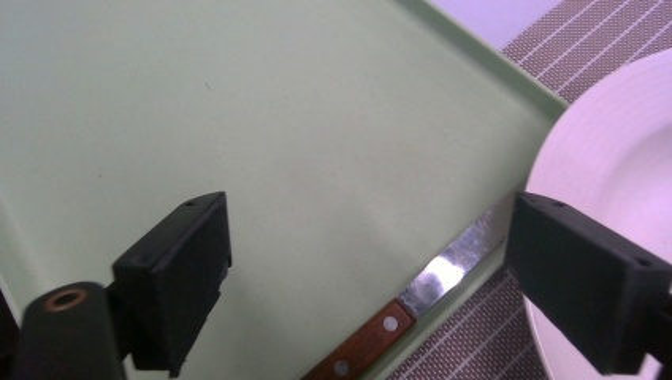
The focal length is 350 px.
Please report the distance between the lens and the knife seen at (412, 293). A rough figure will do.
The depth is 16 cm.

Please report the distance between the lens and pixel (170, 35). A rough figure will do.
The depth is 22 cm.

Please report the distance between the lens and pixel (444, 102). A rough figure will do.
The depth is 19 cm.

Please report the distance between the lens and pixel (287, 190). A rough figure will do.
The depth is 18 cm.

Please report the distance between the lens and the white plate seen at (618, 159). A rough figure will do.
The depth is 14 cm.

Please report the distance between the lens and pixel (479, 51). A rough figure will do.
The depth is 19 cm.

